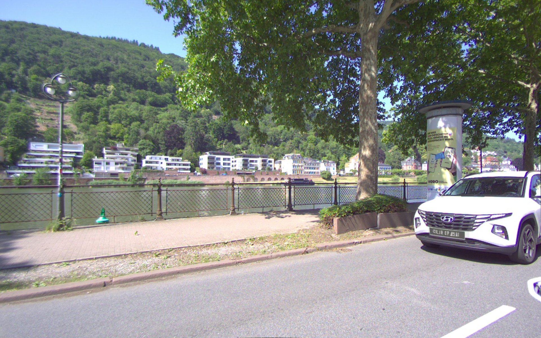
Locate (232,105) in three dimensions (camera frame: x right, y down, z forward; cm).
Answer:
(-134, -209, 925)

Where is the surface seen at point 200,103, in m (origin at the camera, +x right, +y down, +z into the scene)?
(-2.02, -1.82, 7.78)

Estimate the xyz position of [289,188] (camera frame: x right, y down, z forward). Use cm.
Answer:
(71, 68, 1145)

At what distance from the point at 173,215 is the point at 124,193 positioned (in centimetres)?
163

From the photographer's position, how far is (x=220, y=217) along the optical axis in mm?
8956

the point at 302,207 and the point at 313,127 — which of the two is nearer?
the point at 302,207

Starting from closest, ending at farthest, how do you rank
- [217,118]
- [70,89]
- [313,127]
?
[70,89] < [217,118] < [313,127]

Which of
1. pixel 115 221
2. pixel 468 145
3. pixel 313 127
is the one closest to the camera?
pixel 115 221

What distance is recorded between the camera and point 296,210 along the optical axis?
1080 centimetres

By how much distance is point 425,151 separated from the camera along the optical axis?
37.1 ft

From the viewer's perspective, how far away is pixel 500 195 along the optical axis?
18.5ft

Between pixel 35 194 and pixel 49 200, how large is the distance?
0.34 m

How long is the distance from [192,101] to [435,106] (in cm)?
962

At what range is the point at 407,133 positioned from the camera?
19093 mm

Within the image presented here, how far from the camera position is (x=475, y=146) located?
21747 mm

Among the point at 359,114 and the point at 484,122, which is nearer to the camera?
the point at 359,114

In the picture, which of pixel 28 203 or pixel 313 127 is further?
pixel 313 127

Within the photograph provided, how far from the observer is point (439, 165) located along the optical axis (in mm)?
10829

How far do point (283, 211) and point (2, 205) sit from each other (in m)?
8.05

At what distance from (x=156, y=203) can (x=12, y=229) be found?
3403mm

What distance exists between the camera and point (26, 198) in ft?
23.7

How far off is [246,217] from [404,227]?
4.78 metres

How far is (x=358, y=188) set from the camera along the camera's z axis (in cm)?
900
